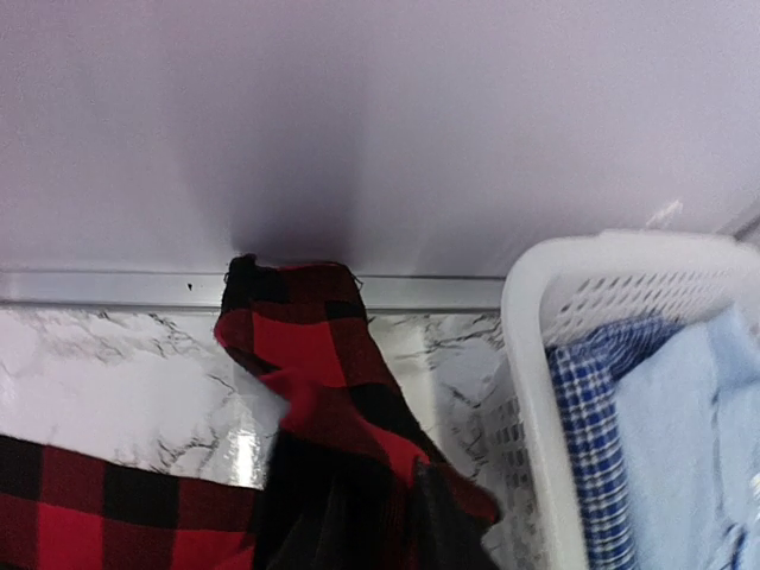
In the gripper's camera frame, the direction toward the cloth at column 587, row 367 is up.
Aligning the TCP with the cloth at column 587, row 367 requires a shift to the right.
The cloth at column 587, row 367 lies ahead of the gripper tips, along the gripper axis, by thirty-one millimetres.
